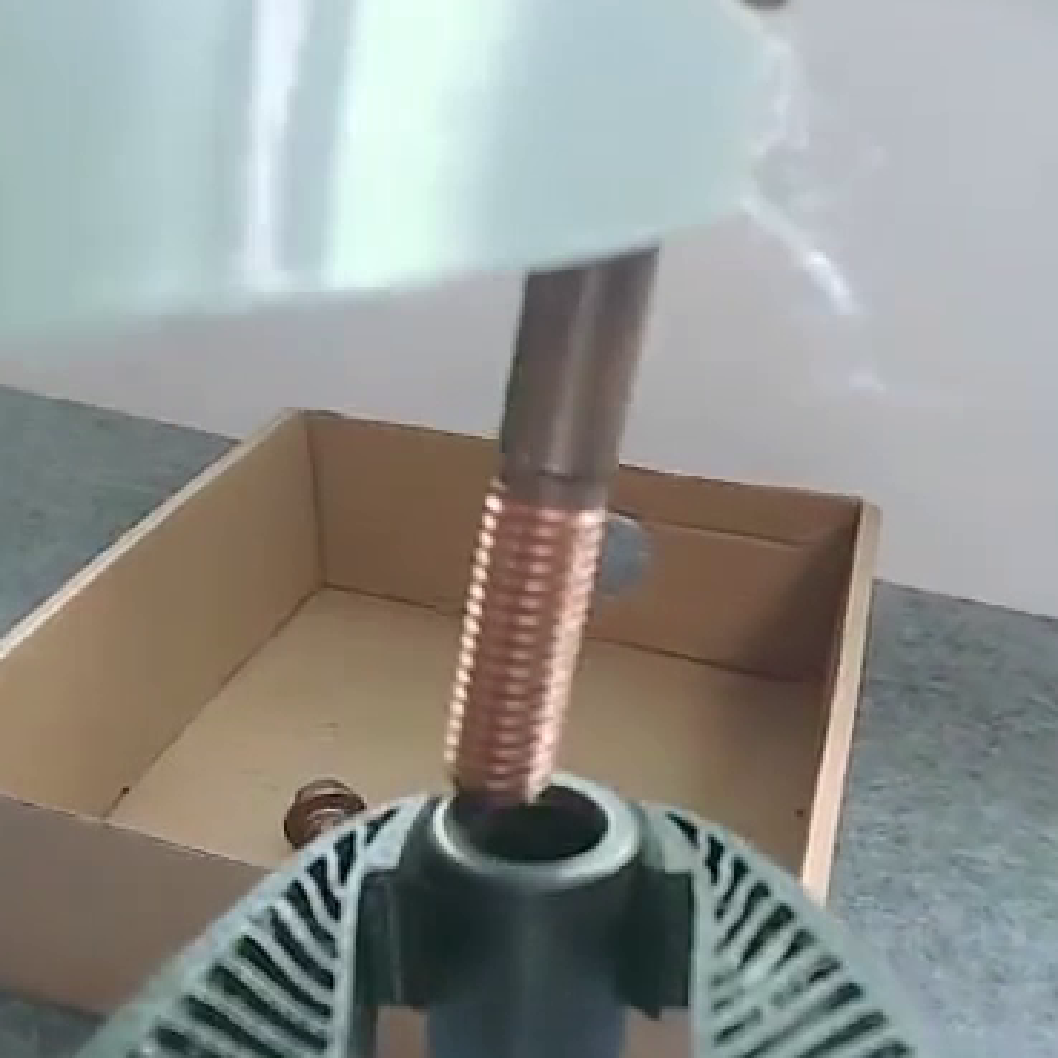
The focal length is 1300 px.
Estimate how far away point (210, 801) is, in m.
0.345
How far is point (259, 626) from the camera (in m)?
0.399
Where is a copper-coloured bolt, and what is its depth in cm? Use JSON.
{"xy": [305, 812], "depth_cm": 33.7}
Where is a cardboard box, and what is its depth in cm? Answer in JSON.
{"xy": [101, 775], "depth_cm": 33.0}
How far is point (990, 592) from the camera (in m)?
0.459
